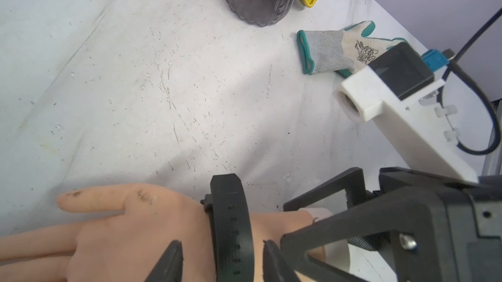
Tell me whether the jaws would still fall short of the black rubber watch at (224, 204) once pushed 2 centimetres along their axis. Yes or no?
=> Yes.
